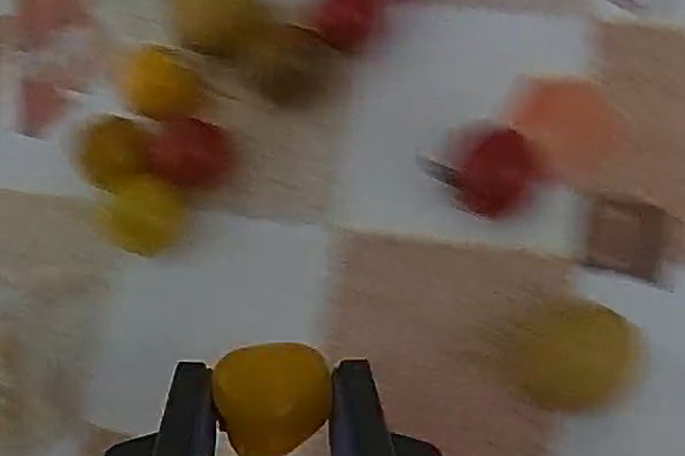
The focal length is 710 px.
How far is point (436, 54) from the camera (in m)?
0.189
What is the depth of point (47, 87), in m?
0.231
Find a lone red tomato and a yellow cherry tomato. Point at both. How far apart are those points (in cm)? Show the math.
Lone red tomato: at (499, 171), depth ~ 15.8 cm
Yellow cherry tomato: at (271, 401), depth ~ 10.7 cm
Offset in the image plane ~ 6.6 cm
Depth offset = 15.8 - 10.7 = 5.1 cm
Distance = sqrt(offset in the image plane**2 + depth offset**2) = sqrt(6.6**2 + 5.1**2) = 8.3 cm
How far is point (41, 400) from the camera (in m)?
0.203
